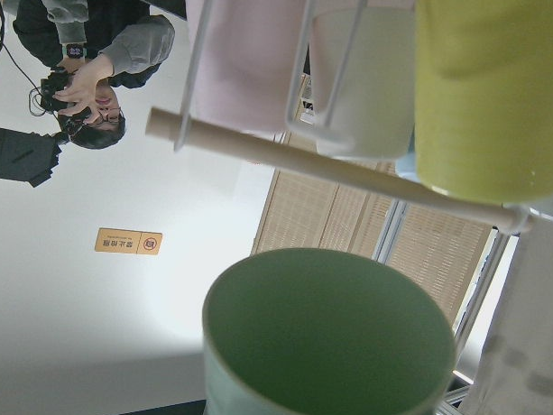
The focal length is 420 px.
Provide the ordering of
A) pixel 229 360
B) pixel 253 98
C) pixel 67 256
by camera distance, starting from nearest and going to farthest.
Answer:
1. pixel 229 360
2. pixel 253 98
3. pixel 67 256

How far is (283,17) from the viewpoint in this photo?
8.60 inches

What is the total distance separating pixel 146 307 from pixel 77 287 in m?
0.505

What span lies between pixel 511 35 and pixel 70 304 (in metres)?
2.953

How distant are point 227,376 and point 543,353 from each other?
1390 mm

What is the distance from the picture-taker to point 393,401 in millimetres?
139

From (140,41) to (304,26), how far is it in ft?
3.859

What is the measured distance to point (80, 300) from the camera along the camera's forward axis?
2.687 meters

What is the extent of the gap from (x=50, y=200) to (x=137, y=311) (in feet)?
3.251

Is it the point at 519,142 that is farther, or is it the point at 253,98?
the point at 253,98

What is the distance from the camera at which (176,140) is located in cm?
18.8

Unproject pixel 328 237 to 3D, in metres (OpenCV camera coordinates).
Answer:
(0.229, 0.132, 1.832)

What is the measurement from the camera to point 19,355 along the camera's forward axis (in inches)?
102.04

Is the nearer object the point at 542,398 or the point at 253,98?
the point at 253,98

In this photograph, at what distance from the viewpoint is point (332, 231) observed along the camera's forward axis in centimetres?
182.3

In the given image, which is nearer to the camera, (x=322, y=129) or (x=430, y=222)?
(x=322, y=129)

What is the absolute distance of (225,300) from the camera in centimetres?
14.0

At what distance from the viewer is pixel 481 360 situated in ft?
4.366

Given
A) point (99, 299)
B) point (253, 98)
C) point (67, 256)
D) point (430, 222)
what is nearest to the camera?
point (253, 98)

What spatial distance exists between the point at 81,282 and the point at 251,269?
282.1cm

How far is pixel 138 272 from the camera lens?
9.288ft

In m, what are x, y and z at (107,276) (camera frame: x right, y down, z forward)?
(-1.098, 0.450, 2.729)

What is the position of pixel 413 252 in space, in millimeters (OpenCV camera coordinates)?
(481, 157, 1472)
